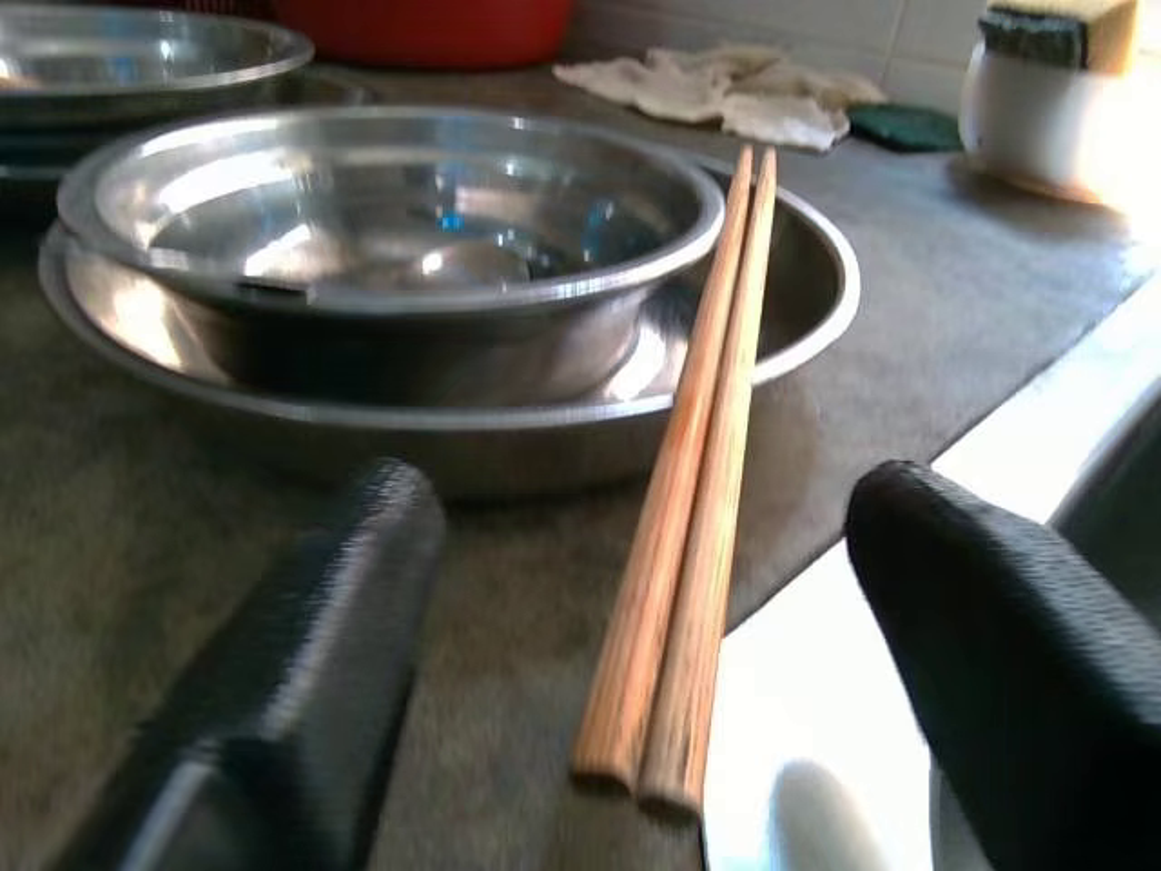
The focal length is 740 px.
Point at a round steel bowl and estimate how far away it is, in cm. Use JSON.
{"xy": [320, 198], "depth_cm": 21.0}
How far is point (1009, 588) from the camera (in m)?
0.069
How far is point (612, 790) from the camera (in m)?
0.063
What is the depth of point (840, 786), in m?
0.104
